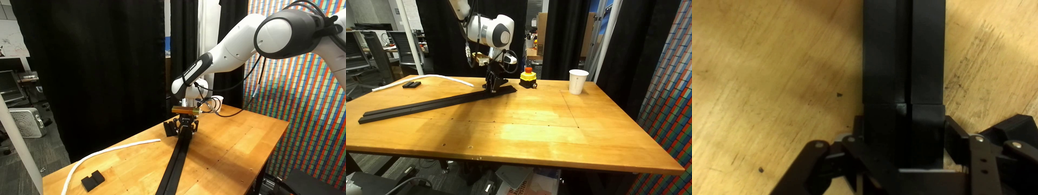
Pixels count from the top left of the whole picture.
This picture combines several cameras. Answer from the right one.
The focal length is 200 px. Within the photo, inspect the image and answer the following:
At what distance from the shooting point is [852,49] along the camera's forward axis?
0.168m

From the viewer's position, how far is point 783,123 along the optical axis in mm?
169

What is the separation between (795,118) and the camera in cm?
16.9

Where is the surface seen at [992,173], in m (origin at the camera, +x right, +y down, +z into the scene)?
(0.055, 0.032, 0.086)

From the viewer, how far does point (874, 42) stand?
154mm

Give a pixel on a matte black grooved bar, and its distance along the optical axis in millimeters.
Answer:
[928,122], 153 millimeters

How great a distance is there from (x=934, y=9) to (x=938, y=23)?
0.012 m

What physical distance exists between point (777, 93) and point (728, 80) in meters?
0.042

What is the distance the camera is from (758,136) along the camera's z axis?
169 millimetres

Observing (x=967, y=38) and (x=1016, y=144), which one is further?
(x=967, y=38)

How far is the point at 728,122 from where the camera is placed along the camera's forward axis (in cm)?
16.8

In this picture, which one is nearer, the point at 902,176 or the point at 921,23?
the point at 902,176

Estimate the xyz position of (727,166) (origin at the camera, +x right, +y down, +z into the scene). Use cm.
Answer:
(-11.8, 5.8, 17.0)

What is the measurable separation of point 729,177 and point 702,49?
110 mm

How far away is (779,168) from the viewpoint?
17.1 cm

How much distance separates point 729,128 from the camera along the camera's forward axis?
0.168 m

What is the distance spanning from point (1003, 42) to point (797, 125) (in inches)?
7.50

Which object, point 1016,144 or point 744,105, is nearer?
point 1016,144
